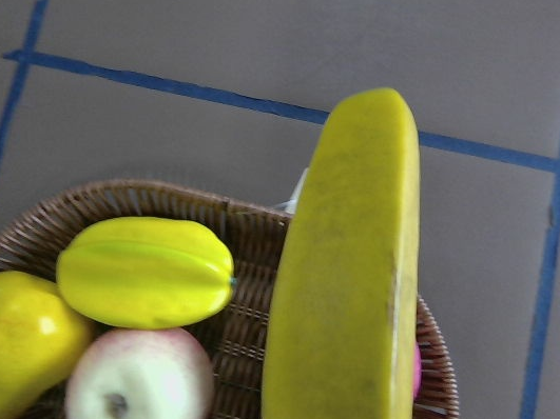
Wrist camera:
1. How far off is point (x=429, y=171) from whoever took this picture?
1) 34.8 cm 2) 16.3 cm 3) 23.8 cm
1
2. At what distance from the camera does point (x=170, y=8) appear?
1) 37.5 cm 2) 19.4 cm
1
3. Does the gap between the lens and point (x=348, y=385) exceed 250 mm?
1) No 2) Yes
1
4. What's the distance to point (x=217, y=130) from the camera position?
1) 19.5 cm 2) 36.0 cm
2
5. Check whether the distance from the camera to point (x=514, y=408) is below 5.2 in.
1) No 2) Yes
1
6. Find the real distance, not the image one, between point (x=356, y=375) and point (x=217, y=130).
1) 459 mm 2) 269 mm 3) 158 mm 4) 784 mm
2
